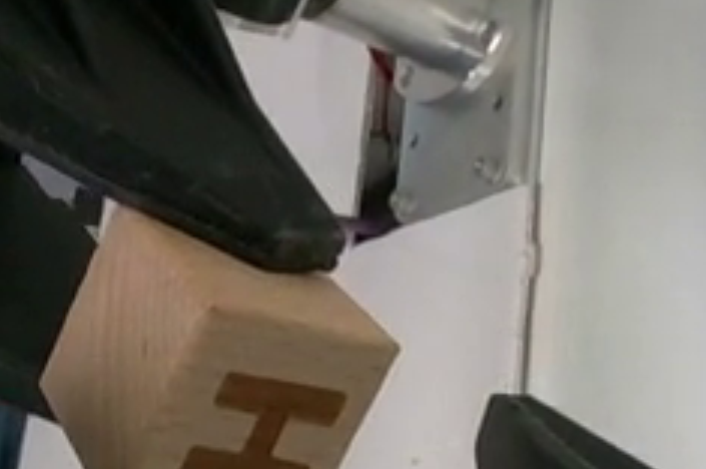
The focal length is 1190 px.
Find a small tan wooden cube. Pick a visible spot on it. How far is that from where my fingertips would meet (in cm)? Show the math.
Where the fingertips would meet: at (183, 424), depth ≈ 14.9 cm
Small tan wooden cube: at (214, 386), depth ≈ 13.5 cm
Ahead = object depth − fingertip depth = 13.5 − 14.9 = -1.4 cm
Right of the fingertips ≈ 0.4 cm
Down from the fingertips ≈ -0.6 cm
Straight-line distance = √(ahead² + right² + down²) = √((-1.4)² + 0.4² + (-0.6)²) = 1.6 cm
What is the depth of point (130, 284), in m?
0.15
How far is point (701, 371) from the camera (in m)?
0.38
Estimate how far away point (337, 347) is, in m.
0.14
